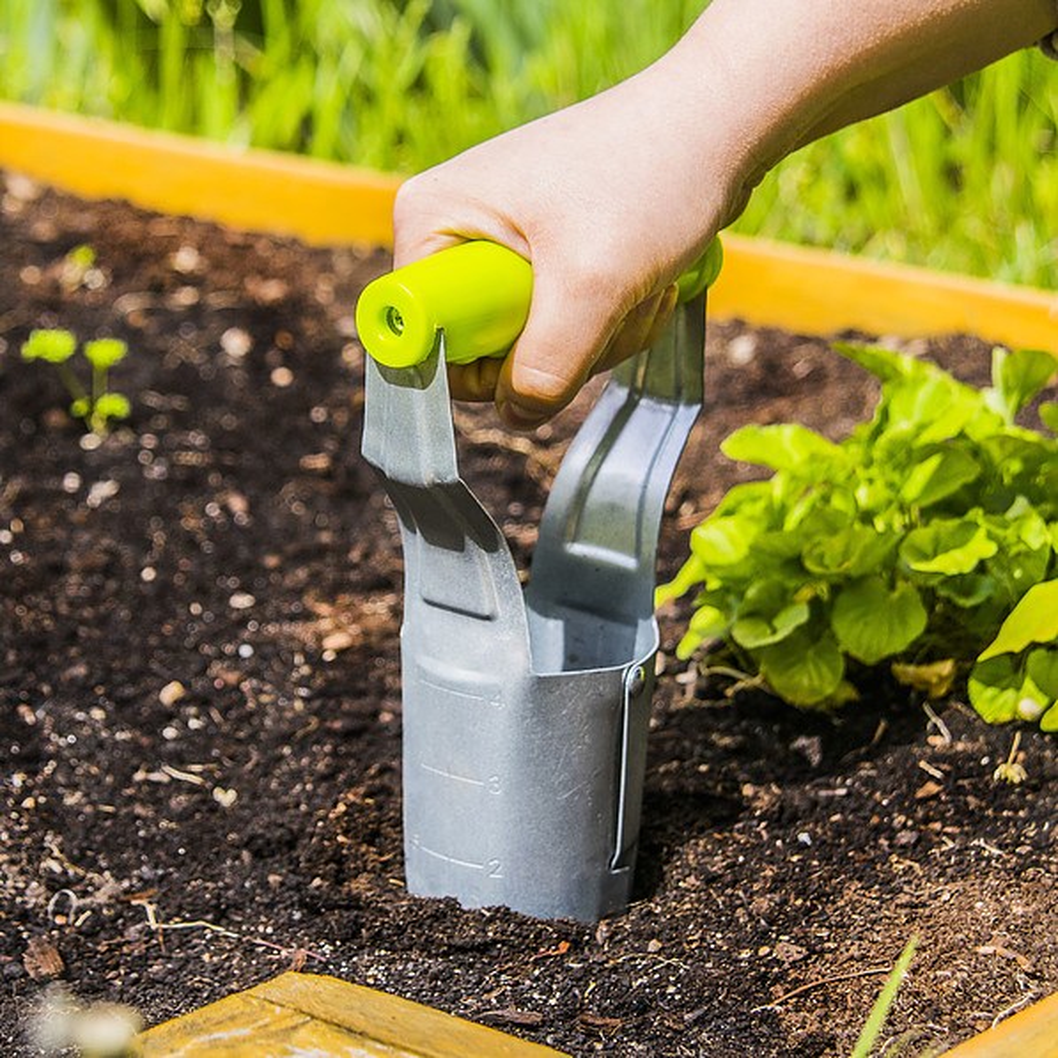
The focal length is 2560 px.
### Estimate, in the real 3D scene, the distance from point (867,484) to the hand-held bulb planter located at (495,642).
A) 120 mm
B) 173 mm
B

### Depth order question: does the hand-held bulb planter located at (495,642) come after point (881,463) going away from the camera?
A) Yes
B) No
B

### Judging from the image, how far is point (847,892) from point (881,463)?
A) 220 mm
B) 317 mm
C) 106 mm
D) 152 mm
D

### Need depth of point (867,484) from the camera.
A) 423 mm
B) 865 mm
B

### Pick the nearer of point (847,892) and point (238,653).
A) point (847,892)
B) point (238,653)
A

